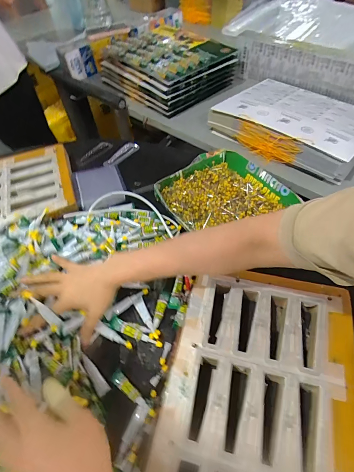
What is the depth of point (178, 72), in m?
0.83
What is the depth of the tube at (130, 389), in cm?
38.0
